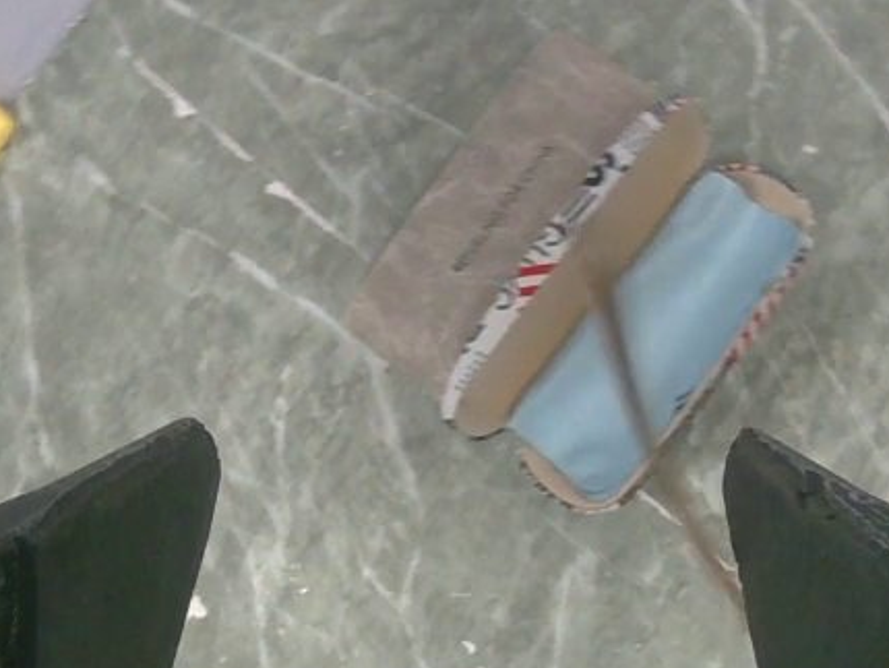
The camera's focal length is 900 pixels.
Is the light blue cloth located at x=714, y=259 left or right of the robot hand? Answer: right
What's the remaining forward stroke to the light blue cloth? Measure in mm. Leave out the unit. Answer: 179
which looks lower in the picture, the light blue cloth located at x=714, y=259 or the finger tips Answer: the finger tips
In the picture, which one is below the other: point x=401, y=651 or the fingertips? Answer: point x=401, y=651
